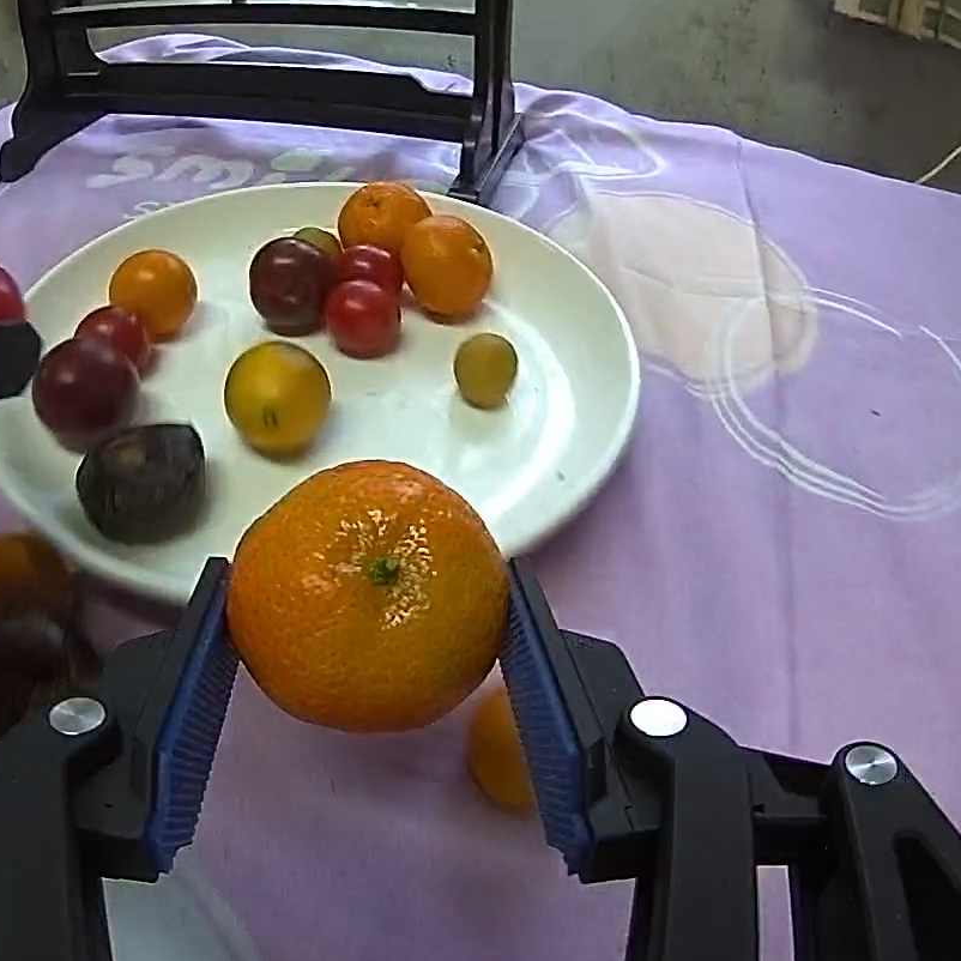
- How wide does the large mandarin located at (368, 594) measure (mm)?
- 42 millimeters
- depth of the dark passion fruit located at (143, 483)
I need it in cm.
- 22.5 centimeters
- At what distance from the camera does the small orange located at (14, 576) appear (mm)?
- 196 millimeters
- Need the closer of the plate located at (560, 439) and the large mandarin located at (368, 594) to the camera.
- the large mandarin
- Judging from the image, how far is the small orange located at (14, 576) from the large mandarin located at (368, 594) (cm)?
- 14.6 centimeters
